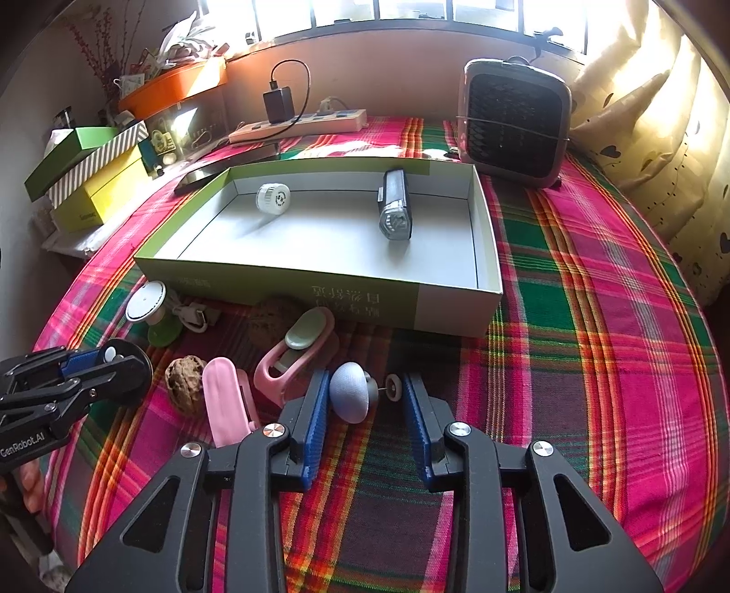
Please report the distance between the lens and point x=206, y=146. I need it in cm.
50 cm

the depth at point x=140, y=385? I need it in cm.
12 cm

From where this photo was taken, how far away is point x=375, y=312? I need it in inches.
5 in

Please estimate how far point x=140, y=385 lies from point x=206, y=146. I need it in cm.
61 cm

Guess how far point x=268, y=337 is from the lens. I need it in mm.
131 mm

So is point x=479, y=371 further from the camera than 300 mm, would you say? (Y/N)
N

